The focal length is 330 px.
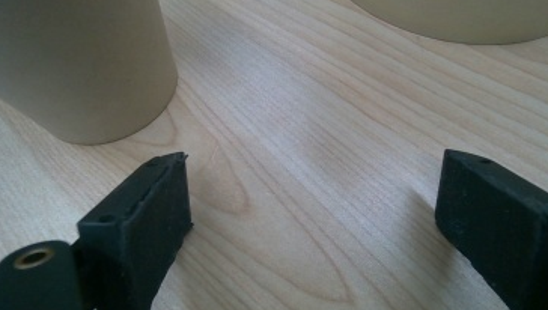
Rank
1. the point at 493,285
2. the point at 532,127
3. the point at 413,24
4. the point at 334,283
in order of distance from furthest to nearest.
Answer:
1. the point at 413,24
2. the point at 532,127
3. the point at 334,283
4. the point at 493,285

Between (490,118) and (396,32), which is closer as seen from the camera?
(490,118)

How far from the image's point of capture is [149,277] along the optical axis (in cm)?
6.7

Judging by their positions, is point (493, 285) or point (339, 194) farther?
point (339, 194)

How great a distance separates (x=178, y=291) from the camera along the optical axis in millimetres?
94

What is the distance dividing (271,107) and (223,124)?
1.9 cm

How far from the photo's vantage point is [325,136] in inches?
4.58

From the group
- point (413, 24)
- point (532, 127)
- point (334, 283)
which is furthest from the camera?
point (413, 24)

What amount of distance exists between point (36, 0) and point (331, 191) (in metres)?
0.089

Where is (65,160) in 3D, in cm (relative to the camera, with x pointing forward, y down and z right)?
(11.5, 0.2, -7.2)

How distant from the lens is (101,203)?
0.208 feet

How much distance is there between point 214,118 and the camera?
0.398 ft

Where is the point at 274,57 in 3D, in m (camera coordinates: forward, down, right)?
(0.134, -0.040, 0.000)

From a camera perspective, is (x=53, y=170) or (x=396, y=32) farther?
(x=396, y=32)

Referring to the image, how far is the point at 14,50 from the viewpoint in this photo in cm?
7.5

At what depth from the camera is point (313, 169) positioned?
0.362ft

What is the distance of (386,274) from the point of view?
94 mm

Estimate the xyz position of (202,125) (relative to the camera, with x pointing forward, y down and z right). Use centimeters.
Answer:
(12.0, -1.1, -2.6)

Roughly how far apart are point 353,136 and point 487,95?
57 mm

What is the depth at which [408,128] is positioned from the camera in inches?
4.58

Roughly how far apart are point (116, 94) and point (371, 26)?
10.7cm

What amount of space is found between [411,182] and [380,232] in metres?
0.021
